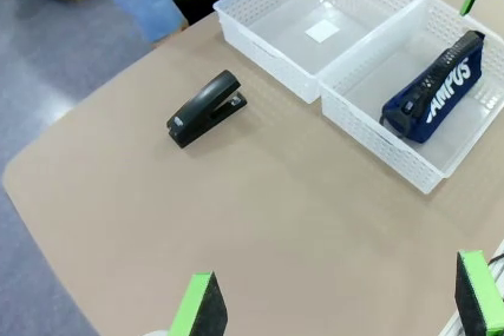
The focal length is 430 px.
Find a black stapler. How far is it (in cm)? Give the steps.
Location: (218, 98)
Endpoints: (170, 136), (239, 84)
Span in the image = sqrt((239 - 170)**2 + (136 - 84)**2) = 86 px
True span ~ 11.7 cm
Distance = focal length * true span / span in the image = 430 * 11.7 / 86 = 58.5 cm
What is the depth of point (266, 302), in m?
0.479
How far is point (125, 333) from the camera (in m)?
0.444
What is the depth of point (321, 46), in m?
0.692
